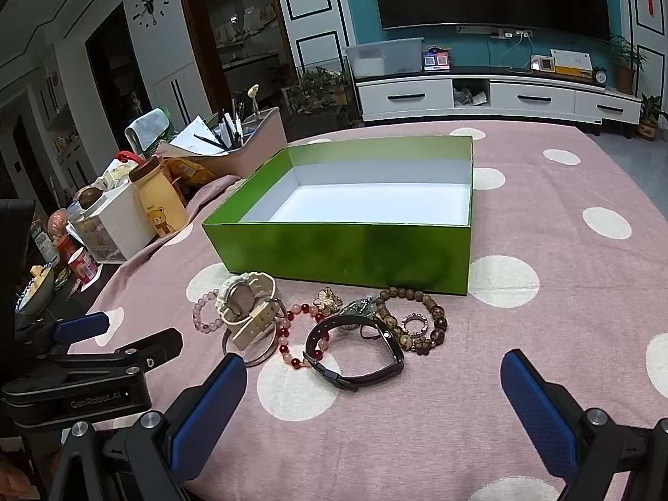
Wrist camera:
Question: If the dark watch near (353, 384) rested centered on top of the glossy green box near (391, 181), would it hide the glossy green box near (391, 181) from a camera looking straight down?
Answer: No

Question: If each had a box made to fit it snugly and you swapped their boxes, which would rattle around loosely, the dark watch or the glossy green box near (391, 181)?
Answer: The dark watch

